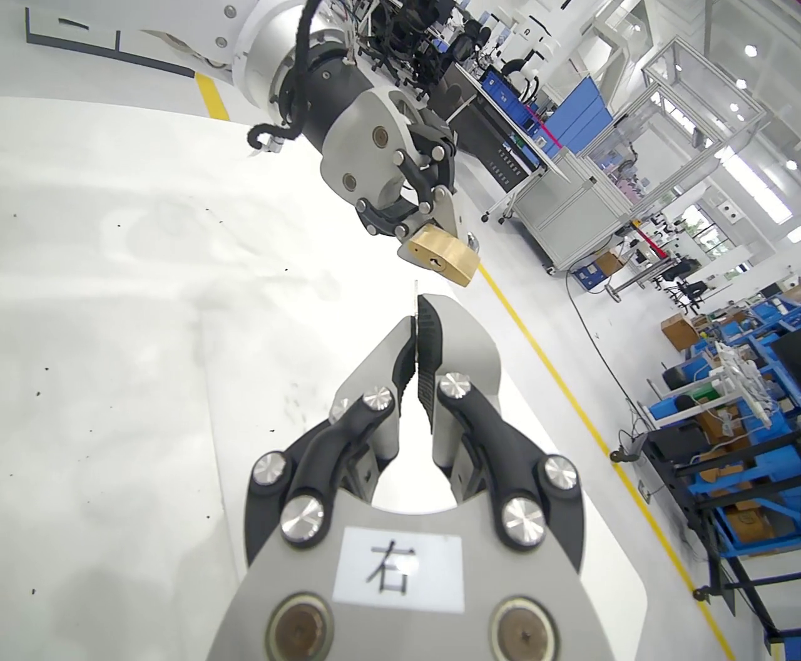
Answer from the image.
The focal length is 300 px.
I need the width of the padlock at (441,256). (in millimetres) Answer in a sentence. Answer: To fit around the padlock at (441,256), the fingers should spread 25 mm.
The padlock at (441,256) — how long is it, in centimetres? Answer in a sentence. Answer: Based on the photo, the length of the padlock at (441,256) is estimated at 4.7 cm.
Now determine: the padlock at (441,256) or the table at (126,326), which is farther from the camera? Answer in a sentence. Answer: Of the padlock at (441,256) and the table at (126,326), the more remote from the camera is the table.
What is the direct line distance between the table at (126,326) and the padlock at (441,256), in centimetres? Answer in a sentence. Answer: The 3D distance between the table at (126,326) and the padlock at (441,256) comes to 29.1 cm.
